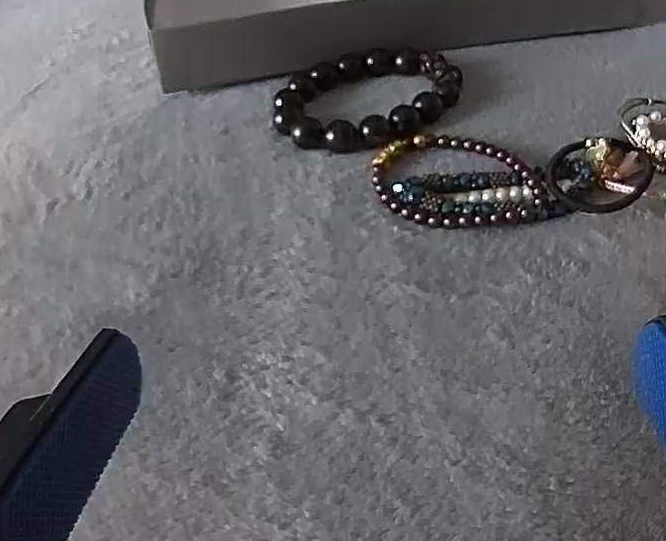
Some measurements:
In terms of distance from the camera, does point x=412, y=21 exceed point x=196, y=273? Yes
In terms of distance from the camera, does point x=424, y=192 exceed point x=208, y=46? No
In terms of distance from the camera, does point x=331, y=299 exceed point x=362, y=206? No
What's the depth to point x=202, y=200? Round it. 24 cm
